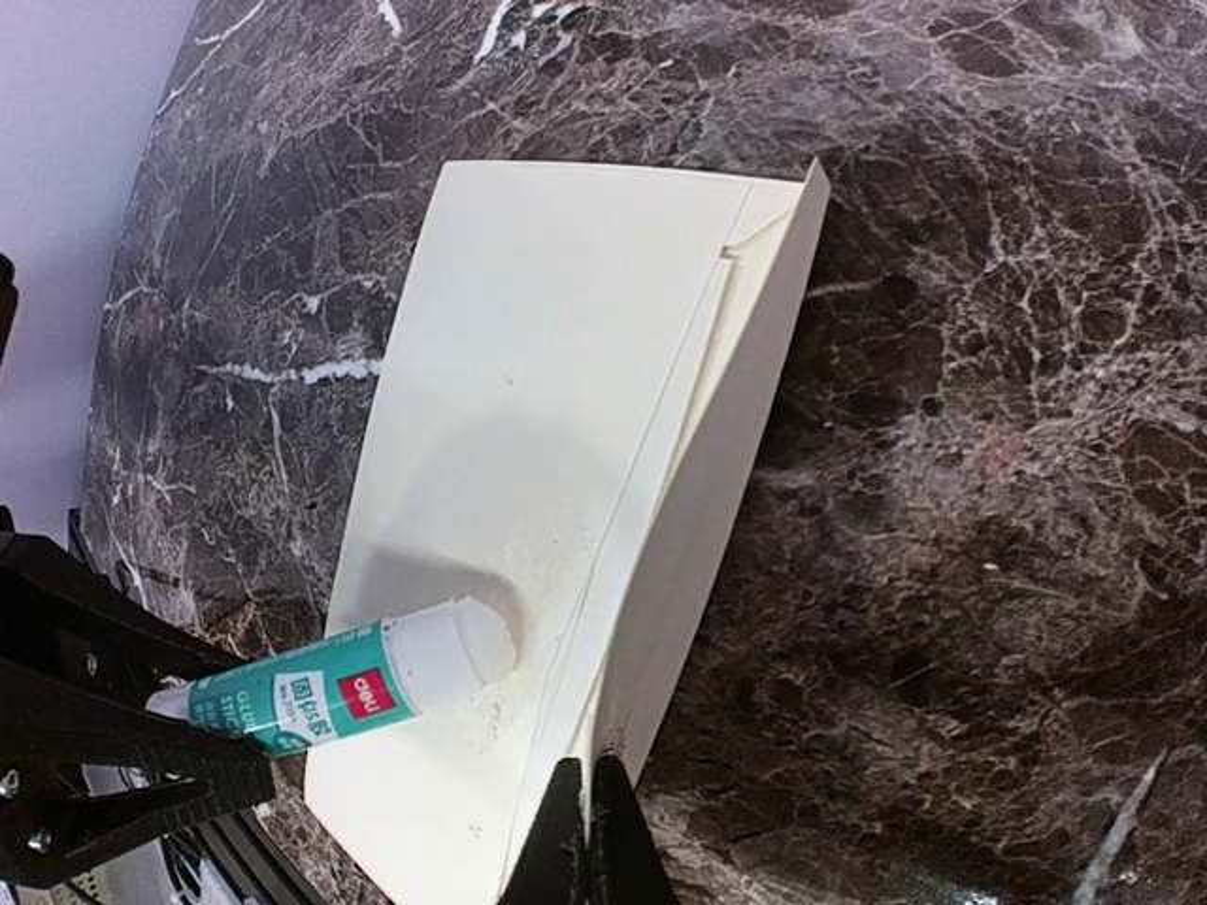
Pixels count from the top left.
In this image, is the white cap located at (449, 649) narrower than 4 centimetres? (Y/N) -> Y
